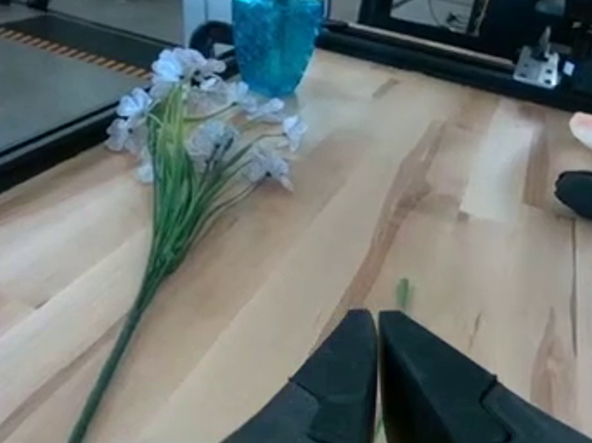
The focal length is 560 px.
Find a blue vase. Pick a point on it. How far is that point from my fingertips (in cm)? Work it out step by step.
Where the fingertips would meet: pixel (379, 333), depth ≈ 11.0 cm
Blue vase: pixel (277, 11), depth ≈ 52.4 cm
Ahead = object depth − fingertip depth = 52.4 − 11.0 = 41.4 cm
Right of the fingertips ≈ -5.6 cm
Down from the fingertips ≈ -22.9 cm
Distance = √(ahead² + right² + down²) = √(41.4² + (-5.6)² + (-22.9)²) = 47.6 cm
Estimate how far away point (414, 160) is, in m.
0.496
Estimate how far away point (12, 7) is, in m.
3.570
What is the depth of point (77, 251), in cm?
31.9
